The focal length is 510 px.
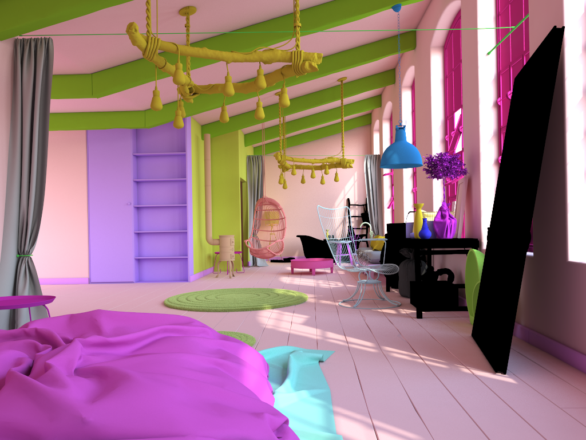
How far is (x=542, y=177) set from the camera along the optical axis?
384cm

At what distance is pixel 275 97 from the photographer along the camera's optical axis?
32.4 ft

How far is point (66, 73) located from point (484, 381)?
19.2ft

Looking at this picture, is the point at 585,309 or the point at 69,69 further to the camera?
the point at 69,69

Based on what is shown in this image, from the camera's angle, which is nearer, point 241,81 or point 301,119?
point 241,81

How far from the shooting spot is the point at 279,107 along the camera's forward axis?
379 inches

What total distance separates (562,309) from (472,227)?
80.6 inches

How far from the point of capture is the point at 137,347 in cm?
255

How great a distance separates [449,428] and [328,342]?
1881mm

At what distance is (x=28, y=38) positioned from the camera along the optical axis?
186 inches

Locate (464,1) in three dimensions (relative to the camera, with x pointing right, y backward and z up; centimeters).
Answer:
(191, -565, 250)

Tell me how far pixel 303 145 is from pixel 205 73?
23.8ft

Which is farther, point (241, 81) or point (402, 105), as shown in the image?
point (402, 105)

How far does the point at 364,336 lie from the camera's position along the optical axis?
447 centimetres

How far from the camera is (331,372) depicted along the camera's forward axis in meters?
3.38

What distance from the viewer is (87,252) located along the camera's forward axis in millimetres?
9232

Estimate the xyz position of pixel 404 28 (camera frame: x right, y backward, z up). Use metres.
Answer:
(1.77, -8.02, 3.12)

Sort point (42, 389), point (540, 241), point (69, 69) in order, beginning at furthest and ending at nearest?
1. point (69, 69)
2. point (540, 241)
3. point (42, 389)

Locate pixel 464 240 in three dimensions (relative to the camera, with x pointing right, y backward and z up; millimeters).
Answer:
(1779, -5268, -150)

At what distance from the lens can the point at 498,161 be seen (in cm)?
522

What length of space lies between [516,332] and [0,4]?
5212 mm

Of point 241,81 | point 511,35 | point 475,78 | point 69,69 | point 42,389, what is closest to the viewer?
point 42,389

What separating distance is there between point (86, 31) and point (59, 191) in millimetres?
4690
